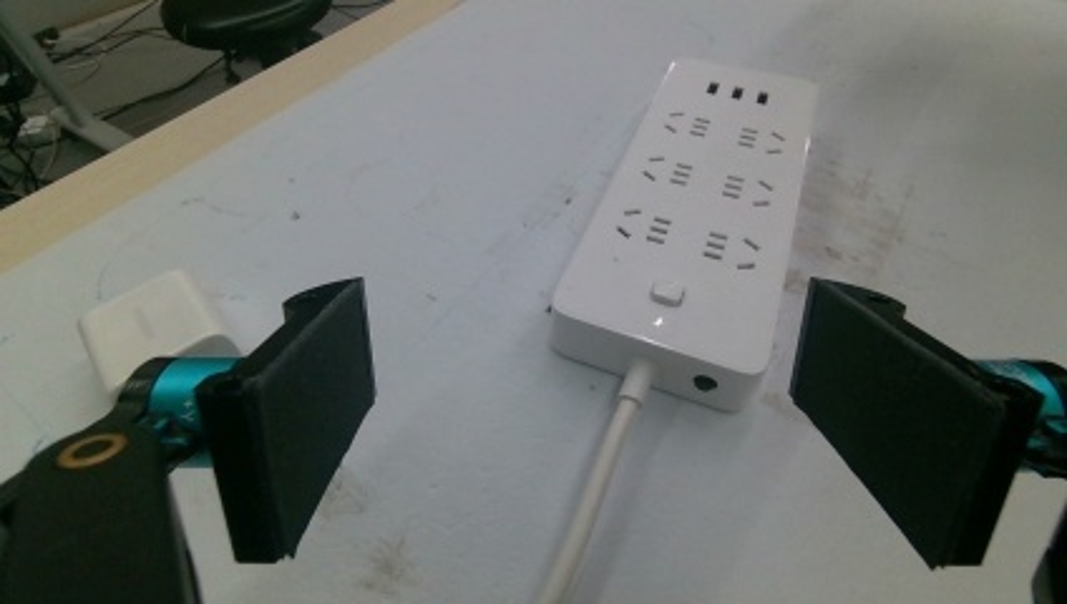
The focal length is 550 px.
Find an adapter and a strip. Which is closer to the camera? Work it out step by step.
Adapter: at (157, 328), depth: about 22.1 cm
Strip: at (685, 215), depth: about 24.9 cm
Compare the depths: 22.1 < 24.9
Closer: adapter
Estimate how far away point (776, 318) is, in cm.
21.3
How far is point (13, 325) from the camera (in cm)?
25.7
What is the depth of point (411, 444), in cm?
21.5
